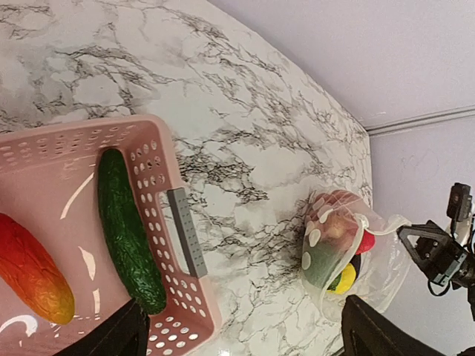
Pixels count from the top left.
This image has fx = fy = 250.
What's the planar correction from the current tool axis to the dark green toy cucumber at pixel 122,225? Left: 110 millimetres / down: 36 millimetres.
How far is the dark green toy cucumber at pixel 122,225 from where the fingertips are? 161 millimetres.
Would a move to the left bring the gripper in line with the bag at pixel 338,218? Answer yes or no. No.
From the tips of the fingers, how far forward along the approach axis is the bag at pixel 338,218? 241 millimetres.
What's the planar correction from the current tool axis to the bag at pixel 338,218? Right: 145 millimetres / down: 111 millimetres.
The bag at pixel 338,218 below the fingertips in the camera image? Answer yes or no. No.
